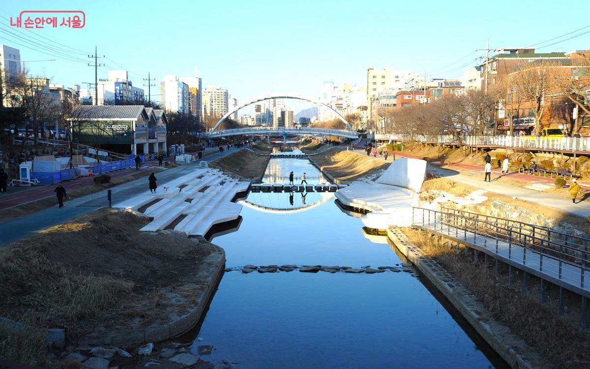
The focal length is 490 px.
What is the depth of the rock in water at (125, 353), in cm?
1041.4
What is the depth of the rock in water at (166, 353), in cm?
1092.2
